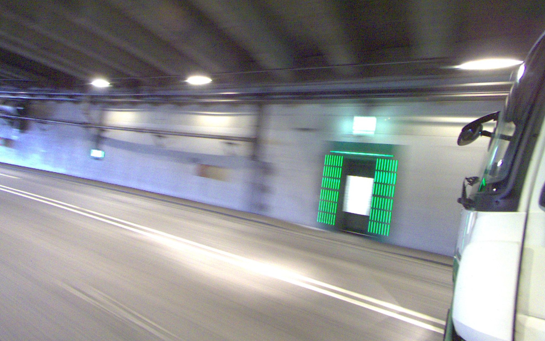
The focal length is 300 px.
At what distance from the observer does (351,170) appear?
1009cm

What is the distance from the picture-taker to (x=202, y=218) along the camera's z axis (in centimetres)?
873

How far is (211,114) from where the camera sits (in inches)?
484

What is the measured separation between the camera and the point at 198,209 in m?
10.4

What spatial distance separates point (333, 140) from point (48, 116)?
55.9 ft

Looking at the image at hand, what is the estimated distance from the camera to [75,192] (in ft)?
34.4

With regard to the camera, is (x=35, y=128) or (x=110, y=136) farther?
(x=35, y=128)

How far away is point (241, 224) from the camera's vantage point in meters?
8.42

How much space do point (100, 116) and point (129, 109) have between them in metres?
2.18

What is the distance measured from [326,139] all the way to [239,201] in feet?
13.0

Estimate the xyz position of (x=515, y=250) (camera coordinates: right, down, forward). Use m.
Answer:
(1.44, 0.45, 1.74)

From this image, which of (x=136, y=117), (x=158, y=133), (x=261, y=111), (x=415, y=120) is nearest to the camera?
(x=415, y=120)

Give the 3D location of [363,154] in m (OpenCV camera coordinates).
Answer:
(2.75, -0.47, 9.01)

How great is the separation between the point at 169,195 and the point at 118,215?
5.43 meters

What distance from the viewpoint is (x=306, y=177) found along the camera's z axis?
32.6 feet

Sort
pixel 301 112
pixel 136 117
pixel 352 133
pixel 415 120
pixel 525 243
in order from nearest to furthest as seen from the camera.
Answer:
1. pixel 525 243
2. pixel 415 120
3. pixel 352 133
4. pixel 301 112
5. pixel 136 117

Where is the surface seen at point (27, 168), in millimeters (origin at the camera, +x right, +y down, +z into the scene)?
(-14259, -120, 17418)

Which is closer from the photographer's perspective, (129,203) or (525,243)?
(525,243)

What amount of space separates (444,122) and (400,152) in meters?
1.34

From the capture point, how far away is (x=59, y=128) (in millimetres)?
16937

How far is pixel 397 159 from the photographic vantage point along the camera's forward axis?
8.51 metres

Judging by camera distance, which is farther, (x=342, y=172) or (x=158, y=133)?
(x=158, y=133)

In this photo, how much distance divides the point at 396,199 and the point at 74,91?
1739 cm
